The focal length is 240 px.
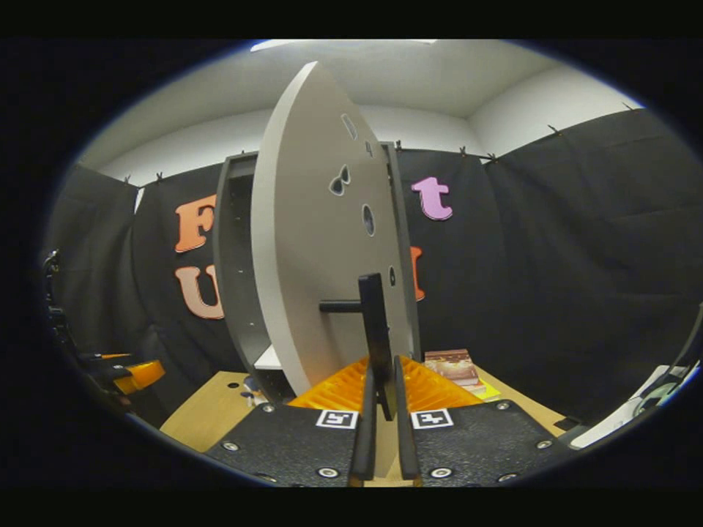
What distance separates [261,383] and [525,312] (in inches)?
47.24

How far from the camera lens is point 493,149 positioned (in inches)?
68.72

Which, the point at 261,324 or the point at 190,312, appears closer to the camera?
the point at 261,324

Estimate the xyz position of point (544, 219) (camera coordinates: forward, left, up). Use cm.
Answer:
(82.0, -91.6, 25.7)

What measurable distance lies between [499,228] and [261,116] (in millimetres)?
2088

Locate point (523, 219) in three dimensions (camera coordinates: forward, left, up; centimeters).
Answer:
(94.3, -87.3, 27.2)

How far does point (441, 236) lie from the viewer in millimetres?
1072

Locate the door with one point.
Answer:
(309, 241)

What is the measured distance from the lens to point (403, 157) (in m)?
1.149

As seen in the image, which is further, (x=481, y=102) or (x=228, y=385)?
(x=481, y=102)

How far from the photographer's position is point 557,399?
612 millimetres

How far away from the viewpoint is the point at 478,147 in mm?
1996

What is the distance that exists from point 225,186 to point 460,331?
1.167 meters

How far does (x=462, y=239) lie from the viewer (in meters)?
1.067

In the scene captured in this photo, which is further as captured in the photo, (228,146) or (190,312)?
(228,146)

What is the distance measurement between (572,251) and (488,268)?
18.17 inches

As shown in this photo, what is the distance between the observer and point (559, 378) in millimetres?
652

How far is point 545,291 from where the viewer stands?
814 millimetres

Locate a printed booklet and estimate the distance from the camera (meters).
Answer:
(454,366), 0.714 meters
